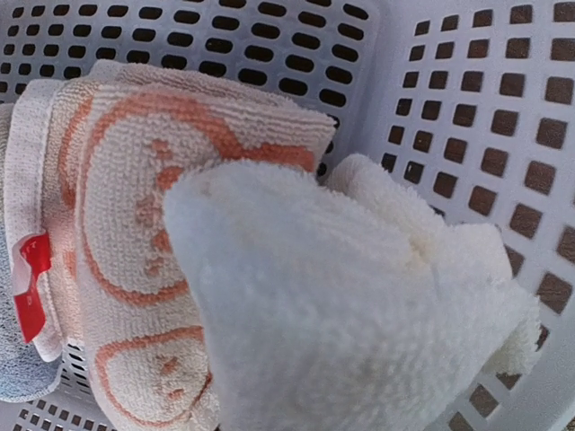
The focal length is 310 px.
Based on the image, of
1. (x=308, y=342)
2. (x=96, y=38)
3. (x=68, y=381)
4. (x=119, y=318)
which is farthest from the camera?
(x=68, y=381)

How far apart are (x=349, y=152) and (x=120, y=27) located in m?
0.112

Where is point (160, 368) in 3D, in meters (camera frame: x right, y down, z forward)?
(-0.037, 0.044, 0.074)

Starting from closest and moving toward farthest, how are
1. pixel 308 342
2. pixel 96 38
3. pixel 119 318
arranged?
pixel 308 342 → pixel 119 318 → pixel 96 38

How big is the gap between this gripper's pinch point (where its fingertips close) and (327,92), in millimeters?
105

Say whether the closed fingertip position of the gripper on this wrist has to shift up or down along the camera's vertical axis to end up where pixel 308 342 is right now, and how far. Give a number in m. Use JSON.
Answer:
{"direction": "up", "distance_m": 0.035}

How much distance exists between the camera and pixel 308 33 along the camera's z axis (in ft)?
0.345

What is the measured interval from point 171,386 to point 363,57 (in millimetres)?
136

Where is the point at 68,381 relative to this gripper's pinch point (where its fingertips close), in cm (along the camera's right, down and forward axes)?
(-16.0, 6.4, 6.0)

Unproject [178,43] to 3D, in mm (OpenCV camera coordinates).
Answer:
(-46, -68, 103)

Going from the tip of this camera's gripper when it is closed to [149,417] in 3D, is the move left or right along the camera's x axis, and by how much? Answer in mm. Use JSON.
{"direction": "left", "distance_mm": 50}

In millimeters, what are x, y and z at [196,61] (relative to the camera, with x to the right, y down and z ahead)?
(-38, -60, 106)

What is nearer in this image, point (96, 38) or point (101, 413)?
point (96, 38)

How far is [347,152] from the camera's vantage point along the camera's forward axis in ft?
0.400

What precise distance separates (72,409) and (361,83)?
271 millimetres

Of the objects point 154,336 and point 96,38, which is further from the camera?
point 96,38

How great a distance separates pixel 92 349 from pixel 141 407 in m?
0.027

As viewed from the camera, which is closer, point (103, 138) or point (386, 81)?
point (103, 138)

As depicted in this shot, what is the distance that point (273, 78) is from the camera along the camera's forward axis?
0.109 m

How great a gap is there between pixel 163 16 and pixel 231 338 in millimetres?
119

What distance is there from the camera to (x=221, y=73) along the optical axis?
0.361 feet

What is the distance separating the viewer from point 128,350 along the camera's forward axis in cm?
6.9

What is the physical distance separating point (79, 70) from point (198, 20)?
5.9cm

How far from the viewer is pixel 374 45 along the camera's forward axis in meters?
0.107

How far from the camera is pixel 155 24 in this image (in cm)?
9.8

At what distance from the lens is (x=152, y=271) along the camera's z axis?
2.49 inches

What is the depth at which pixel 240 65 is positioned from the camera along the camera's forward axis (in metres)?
0.108
